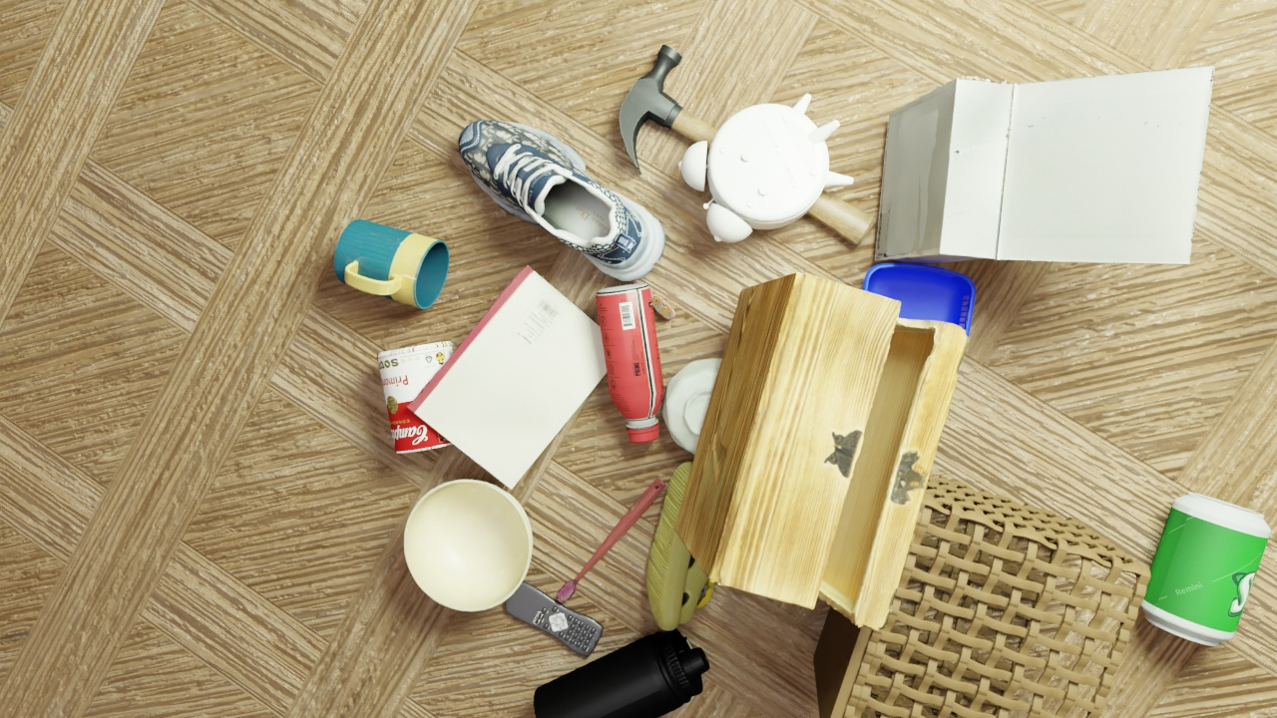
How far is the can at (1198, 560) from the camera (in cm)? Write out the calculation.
Opposite edges: (1227, 502), (1179, 637)
Actual size ≈ 14.8 cm
Apparent size = √((1227 − 1179)² + (637 − 502)²) = 143 px
Focal length ≈ 920 px
Depth = focal length × actual size / apparent size = 920 × 14.8 / 143 = 95.2 cm
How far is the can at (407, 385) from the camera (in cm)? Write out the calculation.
Opposite edges: (416, 345), (415, 452)
Actual size ≈ 12.5 cm
Apparent size = √((416 − 415)² + (452 − 345)²) = 107 px
Depth = focal length × actual size / apparent size = 920 × 12.5 / 107 = 107.5 cm
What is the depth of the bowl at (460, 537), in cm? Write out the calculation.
Opposite edges: (468, 479), (468, 612)
Actual size ≈ 15.6 cm
Apparent size = 612 − 479 = 133 px
Depth = focal length × actual size / apparent size = 920 × 15.6 / 133 = 107.9 cm
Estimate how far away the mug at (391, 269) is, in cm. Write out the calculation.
Opposite edges: (336, 246), (445, 279)
Actual size ≈ 13.1 cm
Apparent size = √((445 − 336)² + (279 − 246)²) = 114 px
Depth = focal length × actual size / apparent size = 920 × 13.1 / 114 = 105.7 cm
